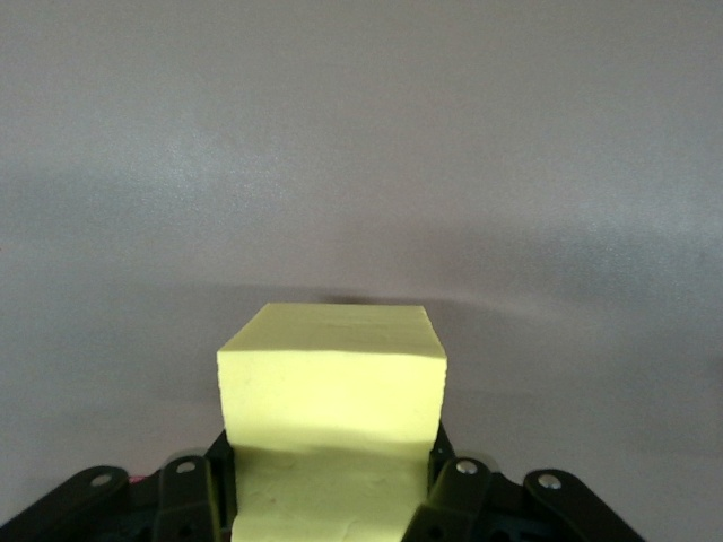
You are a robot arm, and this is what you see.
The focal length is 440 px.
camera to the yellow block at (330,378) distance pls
Approximately 11.9 centimeters.
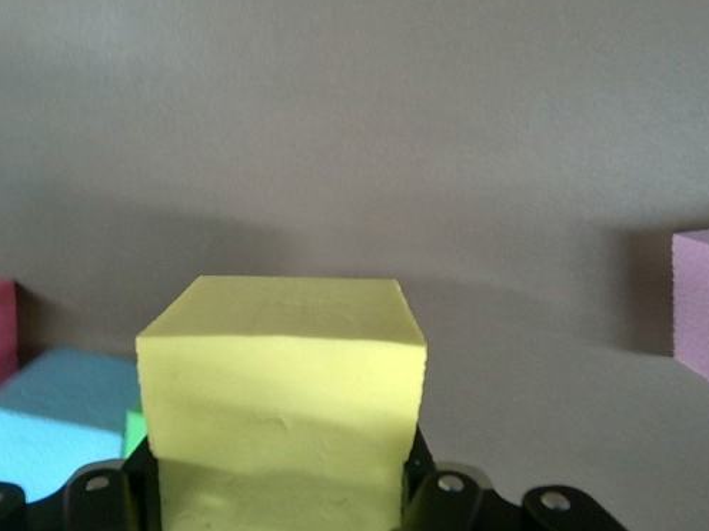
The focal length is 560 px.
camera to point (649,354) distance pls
Approximately 26.7 centimeters.
